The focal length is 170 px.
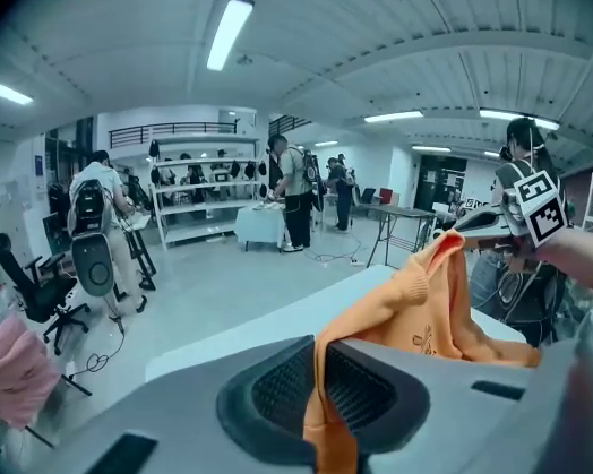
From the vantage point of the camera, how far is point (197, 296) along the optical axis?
5.204 feet

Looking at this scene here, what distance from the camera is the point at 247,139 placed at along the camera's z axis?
10.104 feet

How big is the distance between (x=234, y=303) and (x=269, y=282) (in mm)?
469

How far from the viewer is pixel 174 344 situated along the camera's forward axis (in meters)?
1.036

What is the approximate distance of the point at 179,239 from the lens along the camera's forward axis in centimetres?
272.9

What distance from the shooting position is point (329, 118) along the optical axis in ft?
13.197

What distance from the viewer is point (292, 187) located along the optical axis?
2.269 m

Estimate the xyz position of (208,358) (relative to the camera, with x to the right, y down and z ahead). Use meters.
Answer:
(-0.180, 0.233, 0.274)

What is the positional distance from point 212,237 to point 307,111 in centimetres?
358.9

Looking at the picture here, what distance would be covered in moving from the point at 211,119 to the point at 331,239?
863.6 cm

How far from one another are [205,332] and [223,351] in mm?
1204

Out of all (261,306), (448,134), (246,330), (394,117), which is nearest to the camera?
(246,330)

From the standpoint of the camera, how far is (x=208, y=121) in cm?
725.0

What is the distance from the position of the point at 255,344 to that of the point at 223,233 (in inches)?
125.17

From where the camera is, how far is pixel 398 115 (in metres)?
2.505

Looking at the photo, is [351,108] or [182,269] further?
[351,108]

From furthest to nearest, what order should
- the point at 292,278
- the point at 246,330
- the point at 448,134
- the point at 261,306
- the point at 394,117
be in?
the point at 448,134
the point at 394,117
the point at 292,278
the point at 261,306
the point at 246,330

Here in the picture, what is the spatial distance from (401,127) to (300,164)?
3.922m

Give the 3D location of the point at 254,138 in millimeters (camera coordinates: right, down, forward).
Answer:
(-829, -1879, 3052)

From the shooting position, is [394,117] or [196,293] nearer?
[196,293]

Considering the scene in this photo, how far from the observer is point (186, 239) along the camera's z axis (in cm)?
307.3

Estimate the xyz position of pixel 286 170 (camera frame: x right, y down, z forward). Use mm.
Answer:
(-127, -830, 2078)
